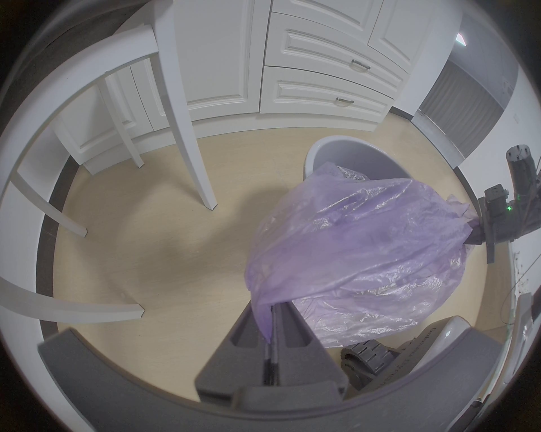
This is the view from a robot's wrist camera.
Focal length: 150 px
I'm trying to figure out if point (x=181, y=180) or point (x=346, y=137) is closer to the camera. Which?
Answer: point (x=346, y=137)
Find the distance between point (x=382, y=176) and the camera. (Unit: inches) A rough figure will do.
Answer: approx. 9 inches
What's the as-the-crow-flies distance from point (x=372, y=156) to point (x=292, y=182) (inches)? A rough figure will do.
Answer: approx. 10 inches
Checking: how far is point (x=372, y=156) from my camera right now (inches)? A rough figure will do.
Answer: approx. 9 inches
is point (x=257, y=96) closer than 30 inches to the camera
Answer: yes
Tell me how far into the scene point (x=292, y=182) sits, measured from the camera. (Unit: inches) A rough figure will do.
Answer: approx. 18 inches
